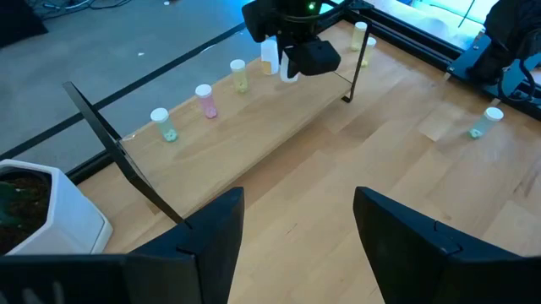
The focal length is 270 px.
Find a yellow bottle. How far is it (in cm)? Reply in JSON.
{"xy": [239, 76], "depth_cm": 50.2}
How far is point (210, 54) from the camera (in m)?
2.028
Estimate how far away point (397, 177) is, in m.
0.475
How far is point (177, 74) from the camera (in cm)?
190.9
